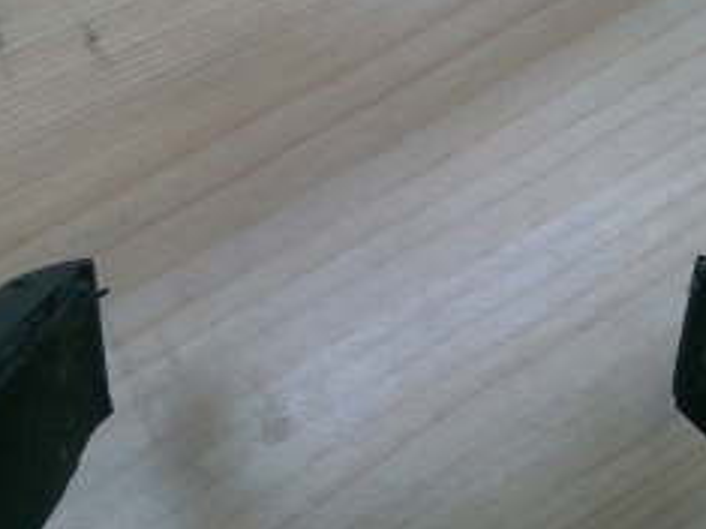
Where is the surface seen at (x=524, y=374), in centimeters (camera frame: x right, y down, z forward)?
(3.1, 2.0, 12.1)

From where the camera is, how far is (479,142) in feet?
0.452

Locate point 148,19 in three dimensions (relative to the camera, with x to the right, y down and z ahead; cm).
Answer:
(-4.9, -5.9, 15.1)

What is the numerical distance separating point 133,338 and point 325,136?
57mm

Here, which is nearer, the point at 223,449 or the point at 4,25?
the point at 223,449

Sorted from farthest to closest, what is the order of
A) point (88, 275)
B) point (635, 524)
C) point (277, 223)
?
1. point (277, 223)
2. point (635, 524)
3. point (88, 275)

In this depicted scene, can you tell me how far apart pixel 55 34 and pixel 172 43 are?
0.096 ft

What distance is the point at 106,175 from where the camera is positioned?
0.136m

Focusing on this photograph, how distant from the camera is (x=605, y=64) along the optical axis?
14.4 centimetres

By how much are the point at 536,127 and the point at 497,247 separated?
29 mm

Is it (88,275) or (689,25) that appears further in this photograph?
(689,25)

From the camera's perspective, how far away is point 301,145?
0.138 meters

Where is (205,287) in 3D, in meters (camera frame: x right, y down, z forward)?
(-0.029, 0.004, 0.127)

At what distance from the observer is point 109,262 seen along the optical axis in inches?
5.09

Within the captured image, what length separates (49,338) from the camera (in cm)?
7.7

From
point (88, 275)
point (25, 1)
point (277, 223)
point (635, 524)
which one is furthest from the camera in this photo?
point (25, 1)

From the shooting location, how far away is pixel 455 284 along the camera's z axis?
0.417 feet

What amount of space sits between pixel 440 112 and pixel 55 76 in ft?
0.290

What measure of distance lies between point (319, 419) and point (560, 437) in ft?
0.139

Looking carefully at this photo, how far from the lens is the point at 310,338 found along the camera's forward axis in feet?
0.405

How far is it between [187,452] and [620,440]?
0.076m

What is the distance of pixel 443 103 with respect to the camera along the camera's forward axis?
0.141m

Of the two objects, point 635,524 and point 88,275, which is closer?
point 88,275
